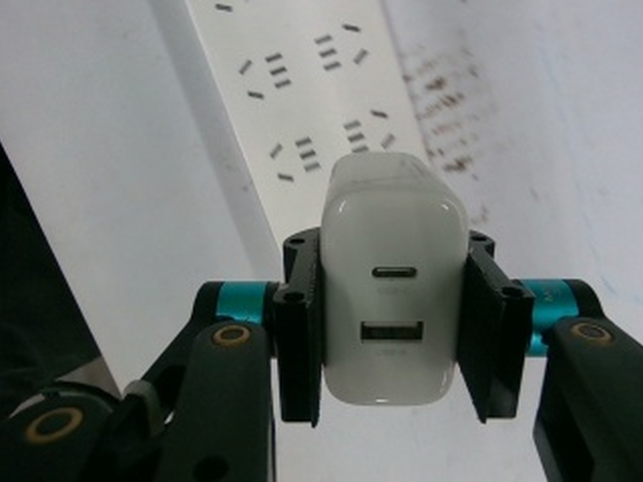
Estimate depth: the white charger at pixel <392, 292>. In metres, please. 0.091 metres from the camera.
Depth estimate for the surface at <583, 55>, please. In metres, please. That's 0.228 metres.
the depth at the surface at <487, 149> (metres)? 0.239 metres from the camera.
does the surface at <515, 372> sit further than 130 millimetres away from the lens no
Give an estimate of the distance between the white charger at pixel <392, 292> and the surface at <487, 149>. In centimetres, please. ~17.9 centimetres
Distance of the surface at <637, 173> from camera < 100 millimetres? no
